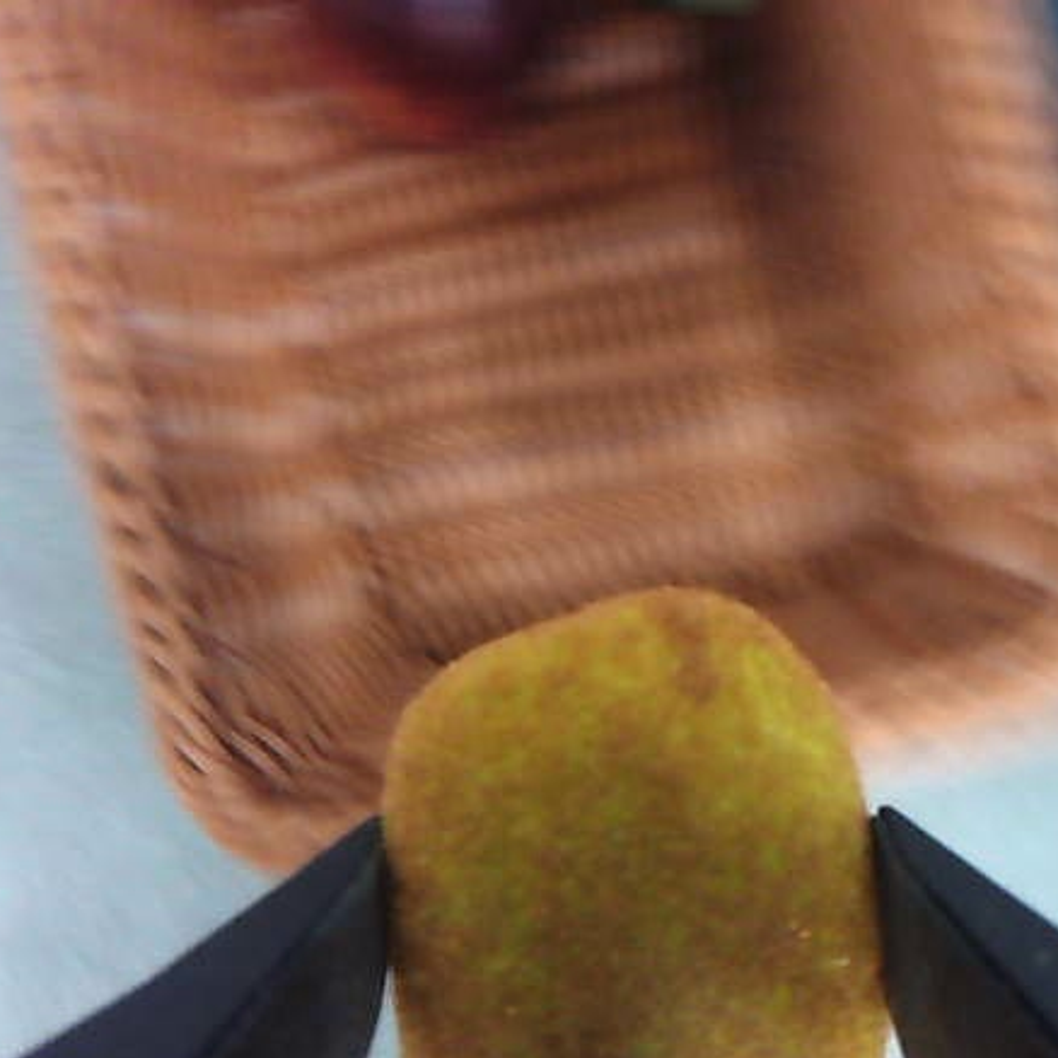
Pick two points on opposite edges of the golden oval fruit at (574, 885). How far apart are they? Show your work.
Real span ≈ 4.8 cm
Edges: (395, 899), (867, 864)
Span in the image = sqrt((867 - 395)^2 + (899 - 864)^2) = 473 px
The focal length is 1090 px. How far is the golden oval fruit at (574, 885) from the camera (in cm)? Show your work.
Depth = focal length * real span / span in the image = 1090 * 4.8 / 473 = 11.1 cm
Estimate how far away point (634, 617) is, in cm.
11.7
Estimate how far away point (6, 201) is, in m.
0.273
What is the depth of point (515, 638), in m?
0.120
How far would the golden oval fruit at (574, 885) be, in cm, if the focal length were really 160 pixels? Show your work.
Depth = focal length * real span / span in the image = 160 * 4.8 / 473 = 1.6 cm
